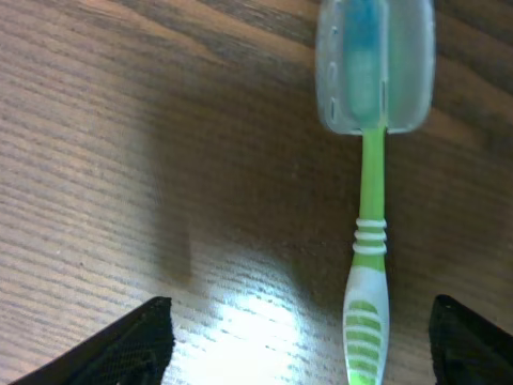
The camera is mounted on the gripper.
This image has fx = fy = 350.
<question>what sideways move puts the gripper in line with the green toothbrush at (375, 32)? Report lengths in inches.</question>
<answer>Approximately 0.8 inches to the right.</answer>
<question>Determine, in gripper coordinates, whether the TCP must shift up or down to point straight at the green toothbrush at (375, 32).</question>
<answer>It's up.</answer>
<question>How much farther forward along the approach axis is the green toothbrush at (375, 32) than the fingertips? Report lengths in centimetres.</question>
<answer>Around 2.4 centimetres forward.</answer>
